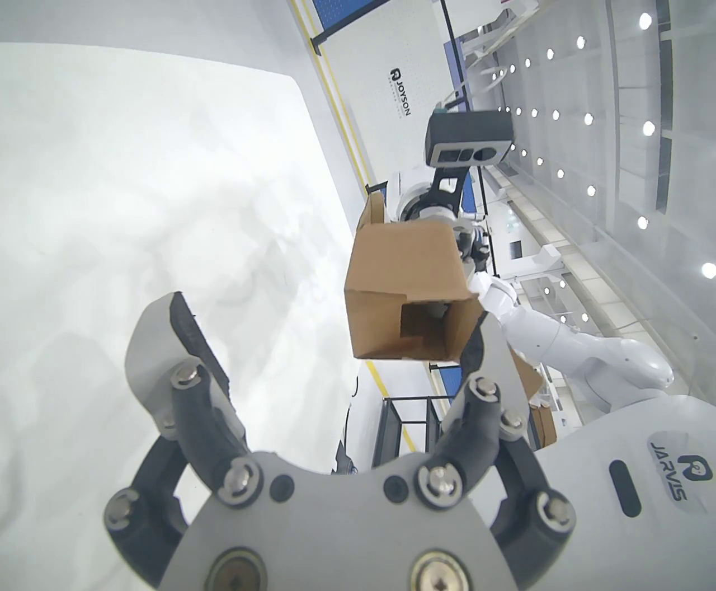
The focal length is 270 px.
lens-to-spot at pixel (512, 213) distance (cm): 556.0
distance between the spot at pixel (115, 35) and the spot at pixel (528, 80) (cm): 713.2
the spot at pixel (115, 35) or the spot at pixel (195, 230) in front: spot at pixel (195, 230)
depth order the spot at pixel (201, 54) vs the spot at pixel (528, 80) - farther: spot at pixel (528, 80)
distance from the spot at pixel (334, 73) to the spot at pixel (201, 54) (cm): 184.6
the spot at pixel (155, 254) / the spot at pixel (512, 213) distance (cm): 677.2
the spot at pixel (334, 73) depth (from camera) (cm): 250.8
